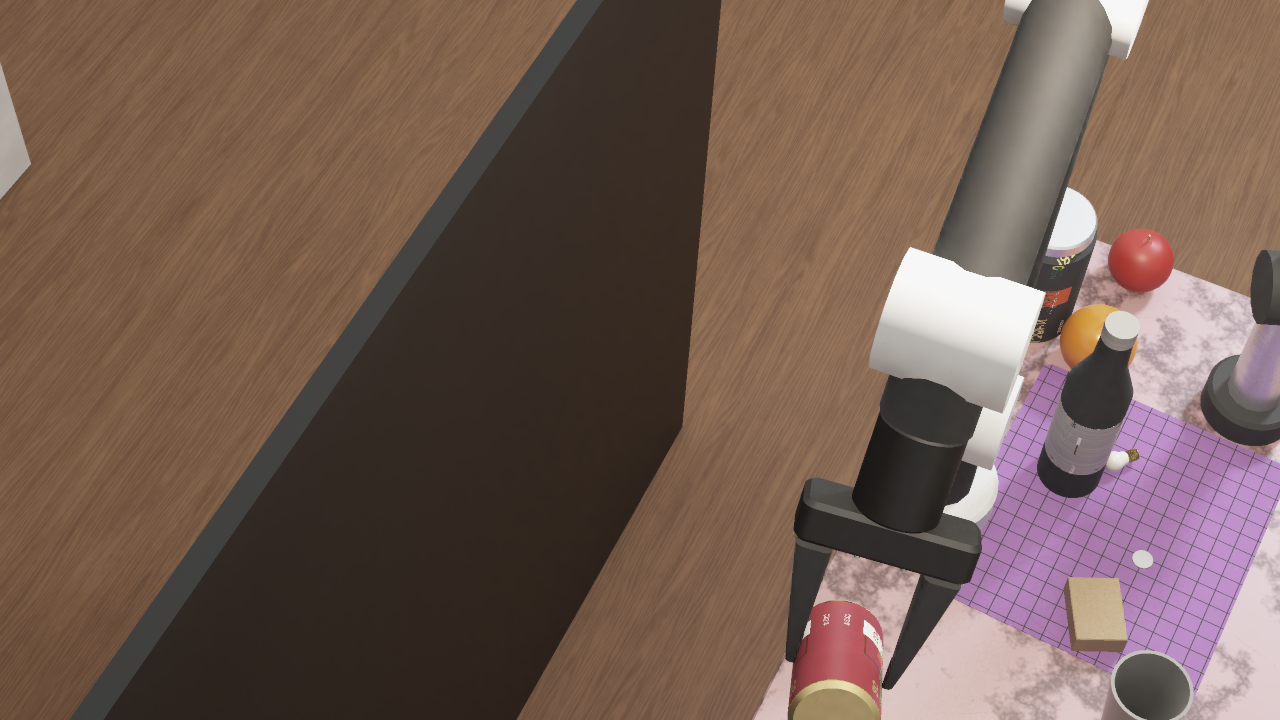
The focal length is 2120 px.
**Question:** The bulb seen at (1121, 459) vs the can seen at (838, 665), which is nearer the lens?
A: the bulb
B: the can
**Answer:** B

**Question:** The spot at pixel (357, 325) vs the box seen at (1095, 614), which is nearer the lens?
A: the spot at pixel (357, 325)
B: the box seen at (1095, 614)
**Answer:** A

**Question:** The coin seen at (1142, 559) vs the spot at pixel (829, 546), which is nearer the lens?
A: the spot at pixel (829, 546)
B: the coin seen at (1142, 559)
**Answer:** A

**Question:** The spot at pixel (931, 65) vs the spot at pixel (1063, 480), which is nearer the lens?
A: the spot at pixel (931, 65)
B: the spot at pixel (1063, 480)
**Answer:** B

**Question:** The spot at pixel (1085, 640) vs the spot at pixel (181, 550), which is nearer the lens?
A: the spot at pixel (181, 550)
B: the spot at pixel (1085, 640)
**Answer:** B

